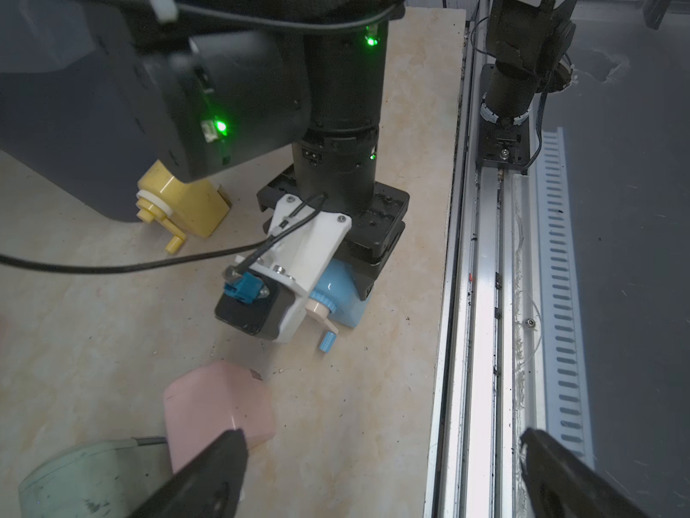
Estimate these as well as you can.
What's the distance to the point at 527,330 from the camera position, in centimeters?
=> 28.1 cm
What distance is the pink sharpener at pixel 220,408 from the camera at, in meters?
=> 0.220 m
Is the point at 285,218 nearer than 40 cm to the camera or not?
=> yes
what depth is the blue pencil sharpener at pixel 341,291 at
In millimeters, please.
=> 258 mm
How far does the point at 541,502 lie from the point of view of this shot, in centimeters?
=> 7.3 cm
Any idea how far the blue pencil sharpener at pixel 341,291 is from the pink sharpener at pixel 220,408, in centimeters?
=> 12.4 cm
